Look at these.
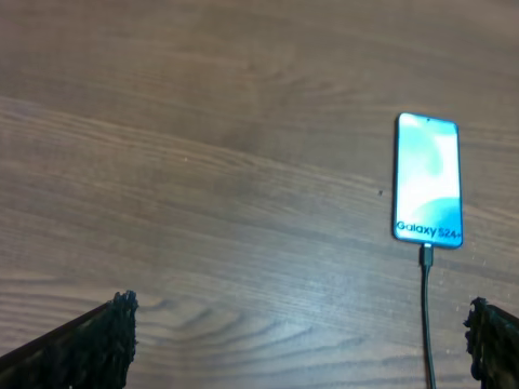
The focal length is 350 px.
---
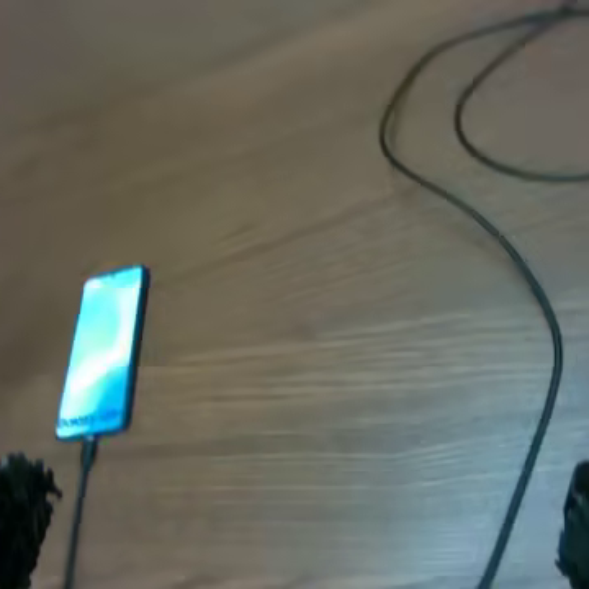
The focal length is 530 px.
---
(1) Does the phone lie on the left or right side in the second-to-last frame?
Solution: Right.
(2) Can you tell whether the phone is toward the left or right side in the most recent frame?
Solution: Left.
